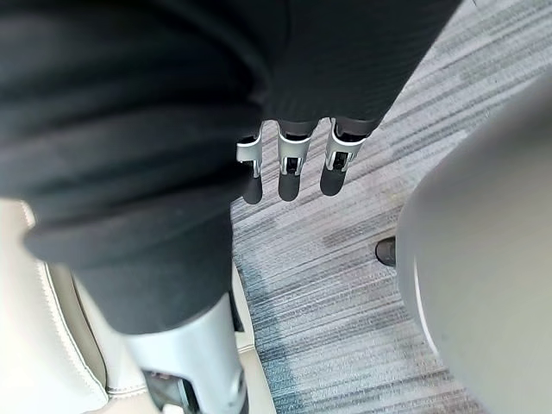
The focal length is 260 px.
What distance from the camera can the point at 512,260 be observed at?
0.104m

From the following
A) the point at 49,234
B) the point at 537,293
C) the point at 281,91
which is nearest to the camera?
the point at 49,234

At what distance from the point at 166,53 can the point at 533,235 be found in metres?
0.138

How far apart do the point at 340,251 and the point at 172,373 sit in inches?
22.19

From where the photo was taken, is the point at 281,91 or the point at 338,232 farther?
the point at 338,232

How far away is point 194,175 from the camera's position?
5.7cm

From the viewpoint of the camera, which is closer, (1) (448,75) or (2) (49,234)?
(2) (49,234)

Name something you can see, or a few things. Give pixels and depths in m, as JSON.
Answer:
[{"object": "carpet", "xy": [345, 285], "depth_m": 0.580}]

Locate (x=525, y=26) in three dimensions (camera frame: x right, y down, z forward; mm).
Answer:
(536, -400, 520)

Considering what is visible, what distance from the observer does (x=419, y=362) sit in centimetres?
50.4

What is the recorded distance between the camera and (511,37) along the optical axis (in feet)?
1.732

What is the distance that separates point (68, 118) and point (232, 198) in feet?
0.115

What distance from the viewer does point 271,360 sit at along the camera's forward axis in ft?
2.017

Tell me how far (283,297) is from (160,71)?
2.064 feet

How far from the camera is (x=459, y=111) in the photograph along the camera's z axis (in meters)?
0.546

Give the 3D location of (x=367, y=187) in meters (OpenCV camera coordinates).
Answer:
(0.227, -0.069, 0.598)

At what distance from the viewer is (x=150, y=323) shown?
63 millimetres

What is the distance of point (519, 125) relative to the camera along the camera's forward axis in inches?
4.44
